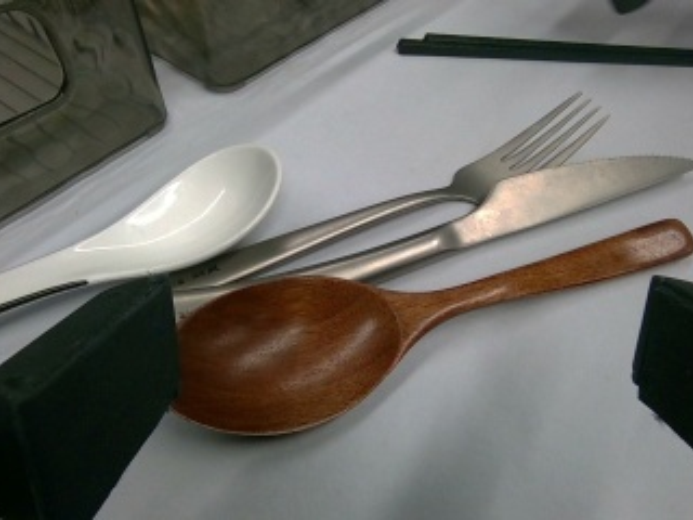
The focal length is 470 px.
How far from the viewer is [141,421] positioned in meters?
0.07

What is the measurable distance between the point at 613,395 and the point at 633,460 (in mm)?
18

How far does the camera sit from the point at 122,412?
0.07 m

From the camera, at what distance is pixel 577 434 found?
0.13 m

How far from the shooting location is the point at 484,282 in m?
0.15

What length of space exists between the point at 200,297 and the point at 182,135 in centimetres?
8.6

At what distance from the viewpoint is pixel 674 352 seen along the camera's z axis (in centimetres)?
7.5

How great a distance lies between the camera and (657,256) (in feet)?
0.53

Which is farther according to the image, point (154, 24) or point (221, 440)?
point (154, 24)

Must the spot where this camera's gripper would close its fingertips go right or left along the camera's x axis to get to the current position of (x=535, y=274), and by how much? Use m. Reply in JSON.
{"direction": "right", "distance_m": 0.048}

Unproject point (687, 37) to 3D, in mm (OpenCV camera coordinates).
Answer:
(204, -133, 271)

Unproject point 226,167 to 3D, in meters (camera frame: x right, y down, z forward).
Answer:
(-0.041, -0.032, 0.163)

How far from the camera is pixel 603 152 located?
7.98 inches

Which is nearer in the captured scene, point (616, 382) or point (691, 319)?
point (691, 319)

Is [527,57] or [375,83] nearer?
[375,83]

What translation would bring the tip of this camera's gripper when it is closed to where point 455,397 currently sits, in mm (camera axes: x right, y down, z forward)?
(17, 32, 20)

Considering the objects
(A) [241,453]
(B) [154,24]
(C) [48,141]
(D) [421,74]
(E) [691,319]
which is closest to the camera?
(E) [691,319]

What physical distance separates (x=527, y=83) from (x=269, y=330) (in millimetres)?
185

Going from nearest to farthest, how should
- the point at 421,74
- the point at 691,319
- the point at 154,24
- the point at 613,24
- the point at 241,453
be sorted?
1. the point at 691,319
2. the point at 241,453
3. the point at 154,24
4. the point at 421,74
5. the point at 613,24

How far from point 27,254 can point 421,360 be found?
0.431 feet

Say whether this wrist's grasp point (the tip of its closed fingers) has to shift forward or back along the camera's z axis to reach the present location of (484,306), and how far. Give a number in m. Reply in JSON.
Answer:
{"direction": "forward", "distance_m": 0.032}

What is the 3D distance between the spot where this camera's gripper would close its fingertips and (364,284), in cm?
2.6

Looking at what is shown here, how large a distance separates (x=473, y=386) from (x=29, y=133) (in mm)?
159

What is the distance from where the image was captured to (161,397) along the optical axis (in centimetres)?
7.9

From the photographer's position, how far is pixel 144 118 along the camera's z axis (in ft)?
0.61

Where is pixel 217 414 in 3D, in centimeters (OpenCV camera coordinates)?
(-3.2, 3.8, 11.7)

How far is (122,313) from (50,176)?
0.408ft
